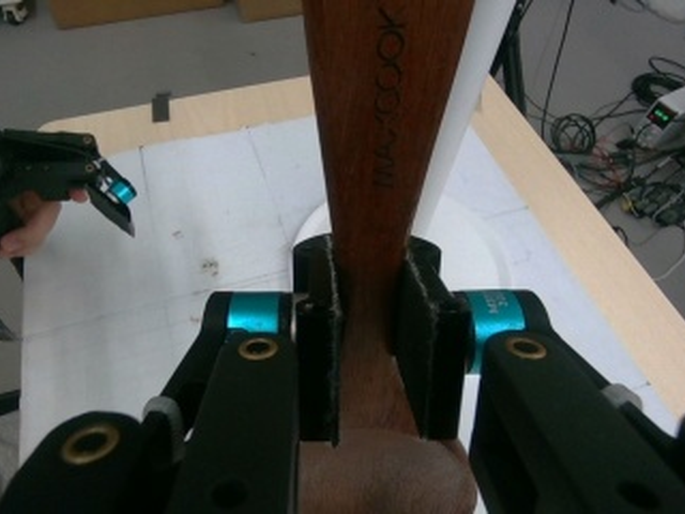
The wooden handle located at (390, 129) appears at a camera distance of seven centimetres.
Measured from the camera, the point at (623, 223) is one hundred thirty-five centimetres away.
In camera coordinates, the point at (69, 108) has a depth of one hundred thirty-nine centimetres.
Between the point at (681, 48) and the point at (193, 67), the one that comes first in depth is the point at (193, 67).
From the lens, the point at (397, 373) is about eleven centimetres away.
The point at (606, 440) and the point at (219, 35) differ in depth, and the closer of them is the point at (606, 440).
